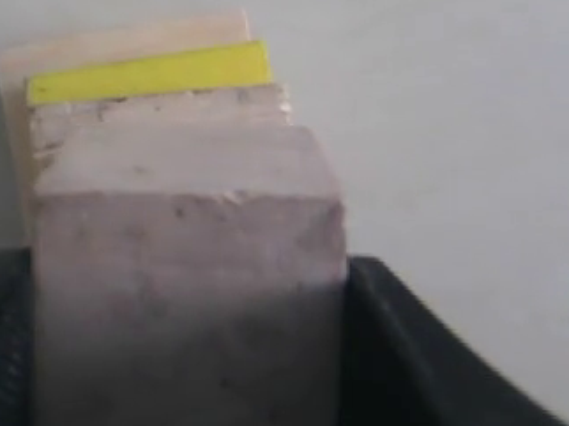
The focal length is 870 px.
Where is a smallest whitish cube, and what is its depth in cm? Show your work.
Pixel: (191, 267)
Edges: (35, 297), (341, 304)
Span in pixels = √((341 - 35)² + (304 - 297)²) = 306 px
Real span ≈ 3.7 cm
Distance from the camera = focal length × real span / span in pixels = 870 × 3.7 / 306 = 10.5 cm
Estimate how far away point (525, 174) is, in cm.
36.7
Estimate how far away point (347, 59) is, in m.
0.360
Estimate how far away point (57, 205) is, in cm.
10.6
